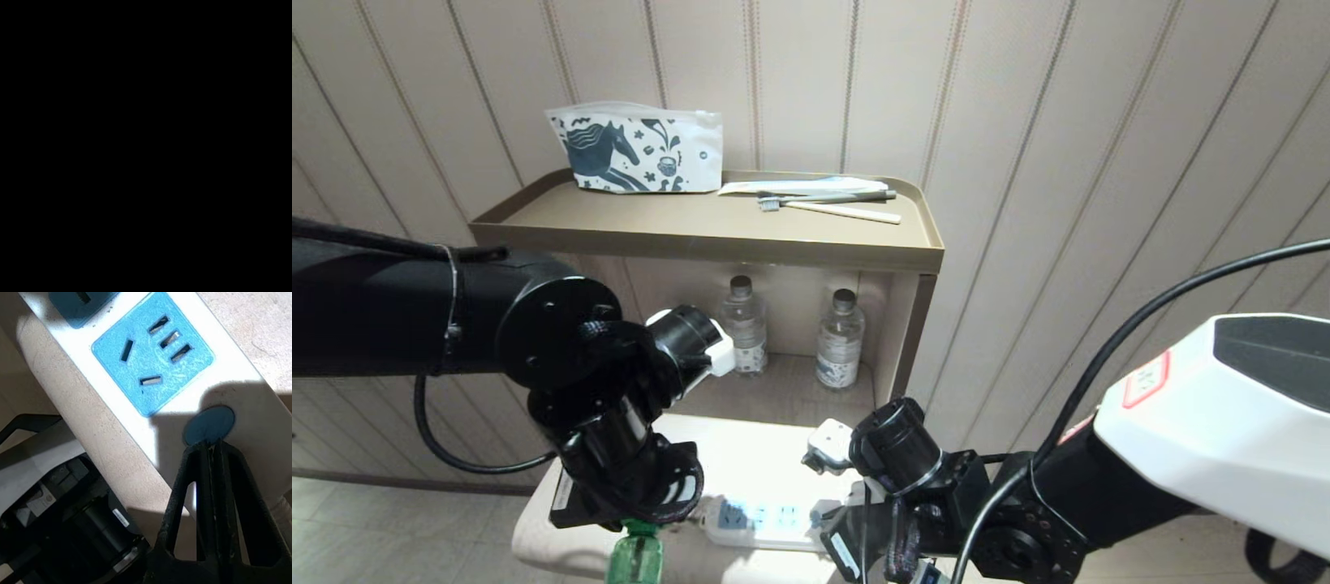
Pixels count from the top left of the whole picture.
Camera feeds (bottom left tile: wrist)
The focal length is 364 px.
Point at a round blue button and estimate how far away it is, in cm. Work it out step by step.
Pixel: (209, 423)
Opposite edges: (182, 433), (235, 418)
Size in the image = √((235 - 182)² + (433 - 418)²) = 55 px
Actual size ≈ 2.2 cm
Distance = focal length × actual size / size in the image = 364 × 2.2 / 55 = 14.6 cm
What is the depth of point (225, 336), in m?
0.138
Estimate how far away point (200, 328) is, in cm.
13.8
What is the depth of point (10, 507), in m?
0.688
